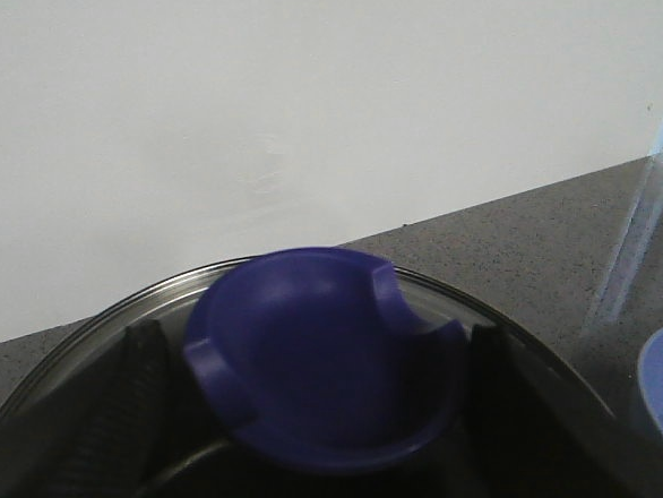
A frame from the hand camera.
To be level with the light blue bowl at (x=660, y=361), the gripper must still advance 162 mm.
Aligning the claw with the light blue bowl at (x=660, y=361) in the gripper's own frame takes 191 mm to the right and 119 mm down.
